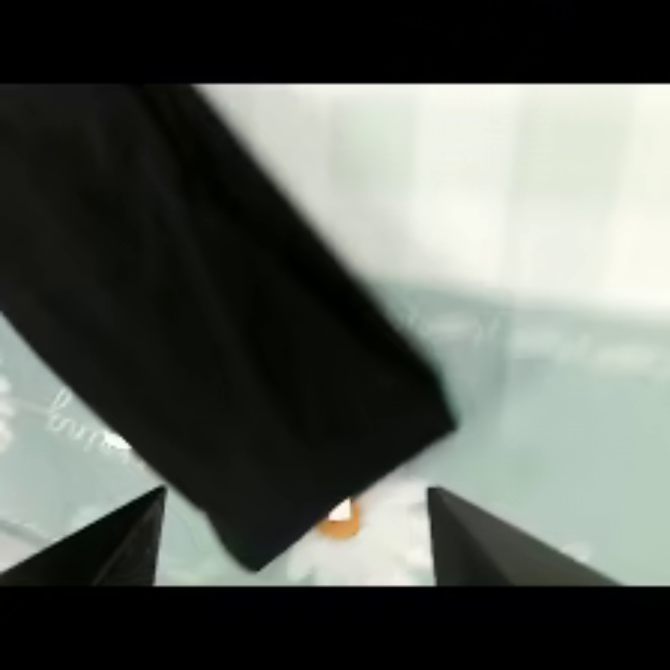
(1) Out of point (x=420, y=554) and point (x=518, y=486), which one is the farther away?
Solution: Point (x=420, y=554) is further away.
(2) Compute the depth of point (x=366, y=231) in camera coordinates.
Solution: 29.7 cm, roughly.
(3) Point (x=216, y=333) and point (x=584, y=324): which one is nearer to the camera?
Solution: point (x=584, y=324)
